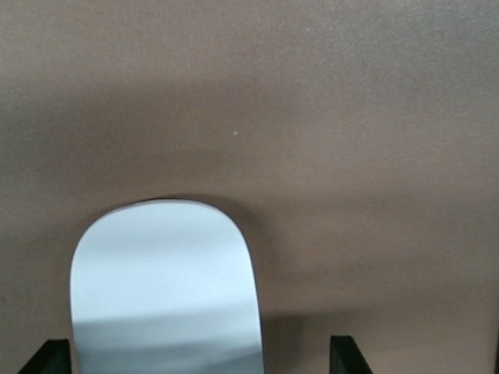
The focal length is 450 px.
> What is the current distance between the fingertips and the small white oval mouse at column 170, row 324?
29 mm in a straight line.
